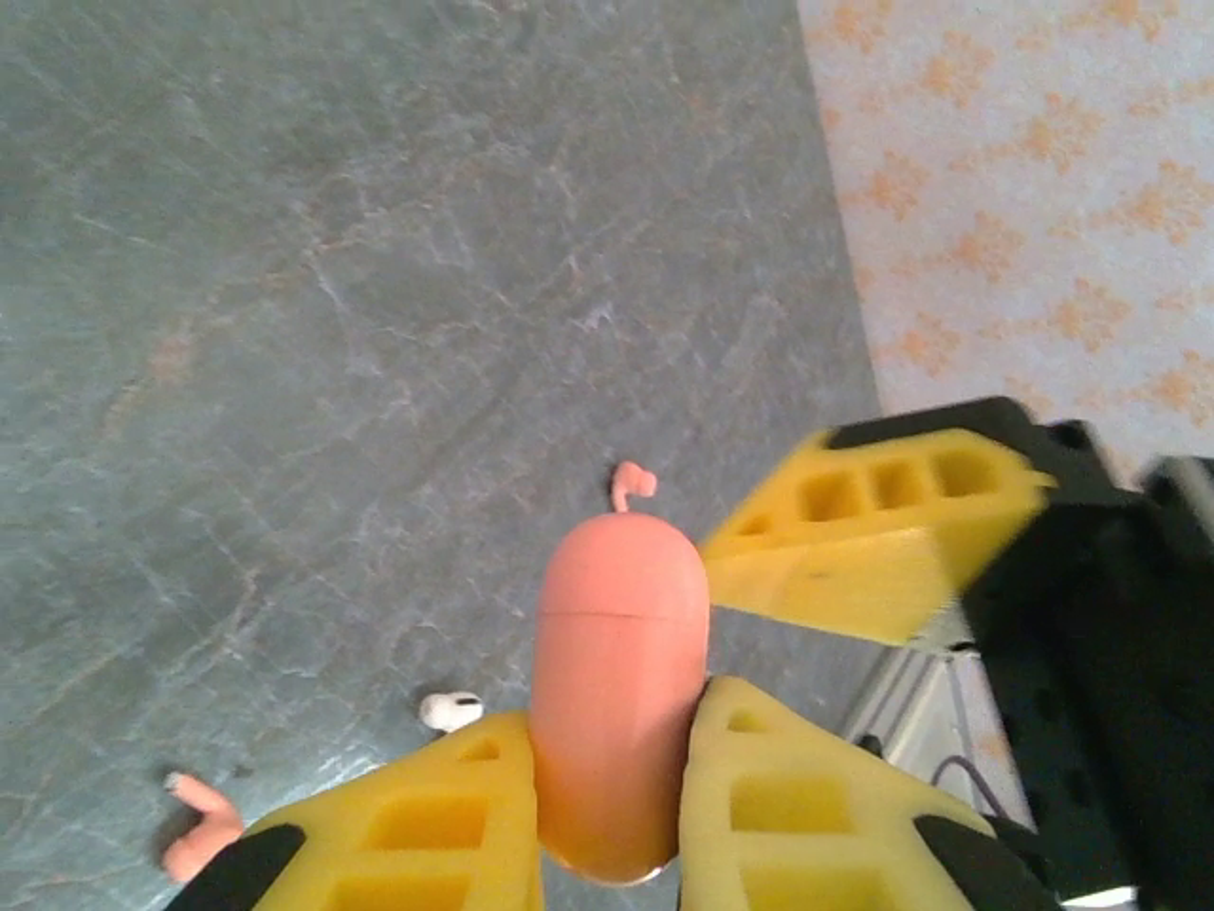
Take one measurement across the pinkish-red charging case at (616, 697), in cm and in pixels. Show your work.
True span ≈ 1.9 cm
Opposite edges: (533, 691), (696, 704)
Span in pixels = √((696 − 533)² + (704 − 691)²) = 164 px
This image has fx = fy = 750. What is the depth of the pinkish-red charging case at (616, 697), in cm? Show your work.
Depth = focal length × true span / span in pixels = 750 × 1.9 / 164 = 8.7 cm
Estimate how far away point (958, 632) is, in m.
0.168
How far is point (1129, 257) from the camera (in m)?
0.563
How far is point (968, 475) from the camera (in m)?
0.139
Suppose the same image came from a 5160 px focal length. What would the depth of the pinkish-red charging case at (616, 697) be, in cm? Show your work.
Depth = focal length × true span / span in pixels = 5160 × 1.9 / 164 = 59.8 cm
